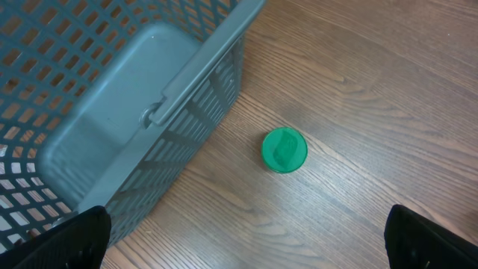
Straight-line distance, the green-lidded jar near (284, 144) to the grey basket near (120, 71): 0.33 m.
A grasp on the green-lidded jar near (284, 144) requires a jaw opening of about 0.06 m.
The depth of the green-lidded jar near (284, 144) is 0.35 m.
